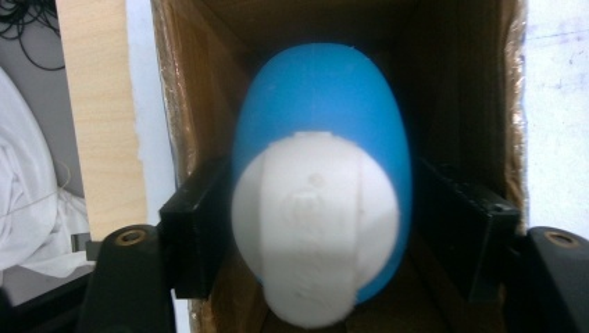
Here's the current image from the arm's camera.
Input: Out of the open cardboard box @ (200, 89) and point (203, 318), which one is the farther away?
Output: open cardboard box @ (200, 89)
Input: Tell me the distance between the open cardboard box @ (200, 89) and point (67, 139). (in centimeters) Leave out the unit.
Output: 121
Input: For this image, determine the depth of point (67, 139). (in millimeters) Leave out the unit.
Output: 1043
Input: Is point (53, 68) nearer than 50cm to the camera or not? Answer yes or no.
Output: no
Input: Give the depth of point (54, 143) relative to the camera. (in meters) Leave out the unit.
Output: 1.05
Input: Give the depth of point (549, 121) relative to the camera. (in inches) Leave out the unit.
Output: 9
